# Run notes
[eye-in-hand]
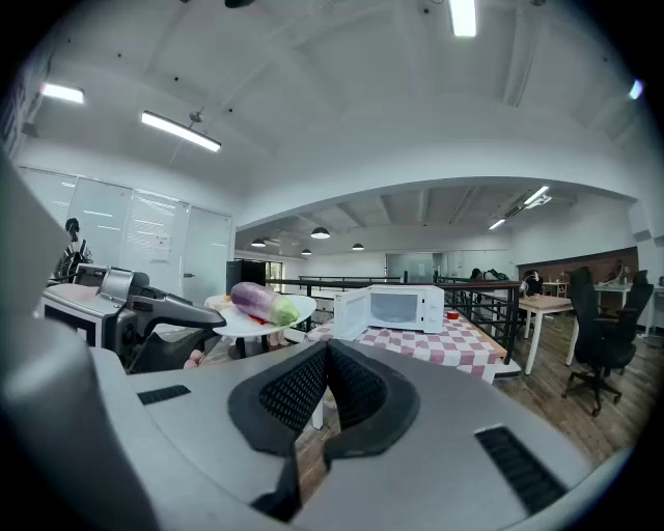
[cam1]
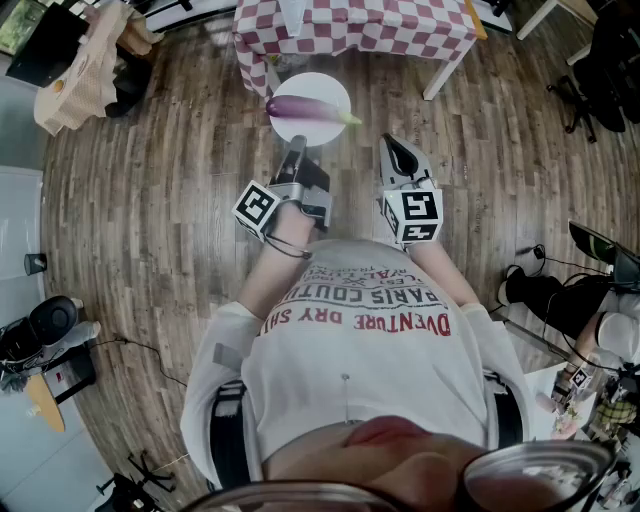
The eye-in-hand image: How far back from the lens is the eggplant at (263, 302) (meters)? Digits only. 0.19
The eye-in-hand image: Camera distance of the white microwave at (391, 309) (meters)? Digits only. 0.96
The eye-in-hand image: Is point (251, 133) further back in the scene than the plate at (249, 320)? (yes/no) yes
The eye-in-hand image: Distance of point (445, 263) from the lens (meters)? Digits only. 5.86
